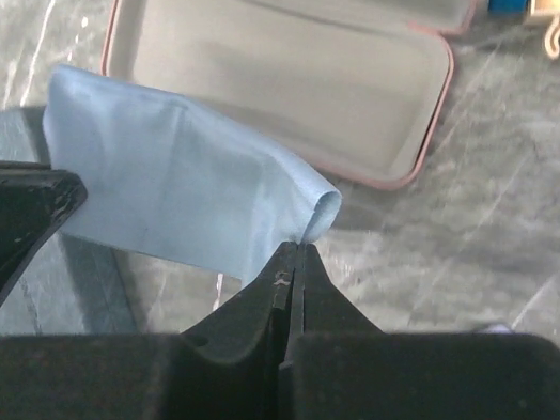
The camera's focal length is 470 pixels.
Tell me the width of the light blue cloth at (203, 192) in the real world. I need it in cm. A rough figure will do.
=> About 6 cm, judging by the image.
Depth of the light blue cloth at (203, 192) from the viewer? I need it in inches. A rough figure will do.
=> The depth is 7 in.
